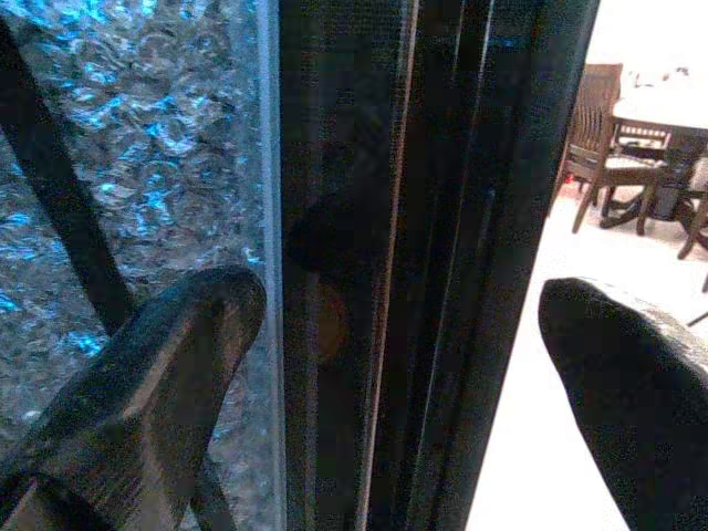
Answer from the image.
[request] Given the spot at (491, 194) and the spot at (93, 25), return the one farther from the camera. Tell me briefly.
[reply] Farther: the spot at (491, 194)
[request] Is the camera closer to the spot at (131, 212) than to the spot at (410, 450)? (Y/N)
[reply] Y
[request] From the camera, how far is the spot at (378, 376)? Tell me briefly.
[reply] Approximately 13.3 cm.
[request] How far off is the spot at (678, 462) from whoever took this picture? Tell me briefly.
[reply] Roughly 6.3 cm from the viewpoint.
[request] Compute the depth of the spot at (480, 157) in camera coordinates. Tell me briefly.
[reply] Estimated at 10.3 cm.
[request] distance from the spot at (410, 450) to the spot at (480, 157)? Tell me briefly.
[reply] Roughly 9.9 cm.
